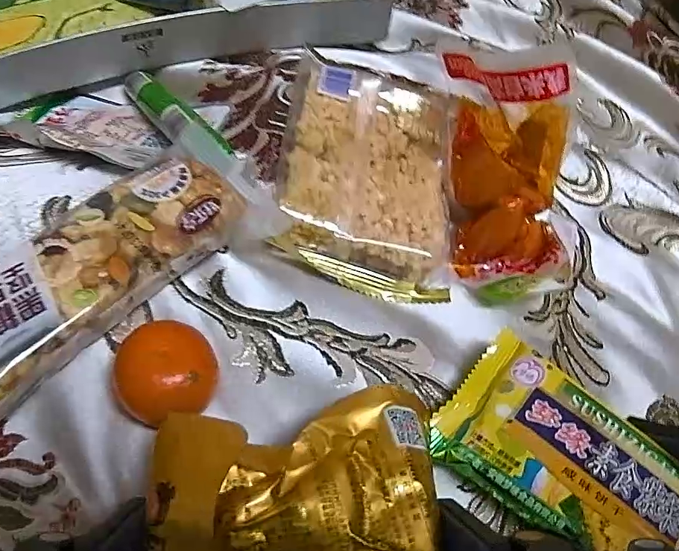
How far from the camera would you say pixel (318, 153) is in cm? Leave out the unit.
23.5
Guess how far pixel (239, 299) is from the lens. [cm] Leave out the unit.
19.9
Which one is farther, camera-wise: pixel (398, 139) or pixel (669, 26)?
pixel (669, 26)
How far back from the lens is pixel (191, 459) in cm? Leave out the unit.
13.6
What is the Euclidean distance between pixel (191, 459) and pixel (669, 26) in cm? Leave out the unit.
49.7
